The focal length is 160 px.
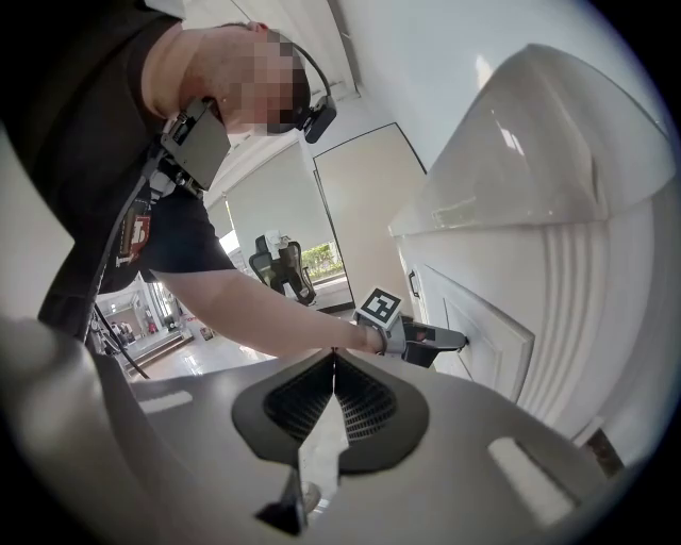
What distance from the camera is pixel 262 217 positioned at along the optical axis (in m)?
2.526

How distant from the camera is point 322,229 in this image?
2310 mm

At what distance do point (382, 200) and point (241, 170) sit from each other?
8.227ft

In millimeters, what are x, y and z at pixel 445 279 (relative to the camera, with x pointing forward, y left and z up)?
(278, -218, -24)

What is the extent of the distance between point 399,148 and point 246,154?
7.746 ft

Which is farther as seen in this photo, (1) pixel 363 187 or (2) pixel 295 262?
(2) pixel 295 262

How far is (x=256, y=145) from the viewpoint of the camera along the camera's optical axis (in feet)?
6.609

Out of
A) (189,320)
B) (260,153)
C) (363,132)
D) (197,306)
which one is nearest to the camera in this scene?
(197,306)

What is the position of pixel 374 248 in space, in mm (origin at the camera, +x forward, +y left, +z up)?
(1321, -331, 158)

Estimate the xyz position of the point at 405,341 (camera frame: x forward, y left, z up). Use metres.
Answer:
(0.217, -0.107, -0.111)

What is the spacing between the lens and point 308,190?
7.364 feet

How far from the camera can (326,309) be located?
226.2 cm

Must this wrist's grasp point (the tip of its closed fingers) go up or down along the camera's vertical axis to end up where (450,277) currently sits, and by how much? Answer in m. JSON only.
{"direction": "up", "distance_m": 0.036}

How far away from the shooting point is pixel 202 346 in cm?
268.3

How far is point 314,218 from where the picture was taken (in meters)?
2.309

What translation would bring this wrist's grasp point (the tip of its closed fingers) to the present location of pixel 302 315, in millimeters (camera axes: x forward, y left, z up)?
(136, 43, -23)

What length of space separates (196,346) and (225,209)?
307.1 centimetres

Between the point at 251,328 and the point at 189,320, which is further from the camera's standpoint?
the point at 189,320

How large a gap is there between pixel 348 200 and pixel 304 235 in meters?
1.164

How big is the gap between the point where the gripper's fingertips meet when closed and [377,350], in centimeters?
16.2

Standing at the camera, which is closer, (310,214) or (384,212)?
(384,212)

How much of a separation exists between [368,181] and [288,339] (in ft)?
4.784

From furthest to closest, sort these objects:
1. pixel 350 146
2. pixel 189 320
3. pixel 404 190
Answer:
pixel 189 320 > pixel 350 146 > pixel 404 190

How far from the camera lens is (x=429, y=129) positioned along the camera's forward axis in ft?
2.518

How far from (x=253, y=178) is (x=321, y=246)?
1742 millimetres

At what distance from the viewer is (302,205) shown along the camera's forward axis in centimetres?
231.4

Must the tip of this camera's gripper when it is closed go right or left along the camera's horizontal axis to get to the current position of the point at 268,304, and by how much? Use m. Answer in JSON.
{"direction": "left", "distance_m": 0.092}
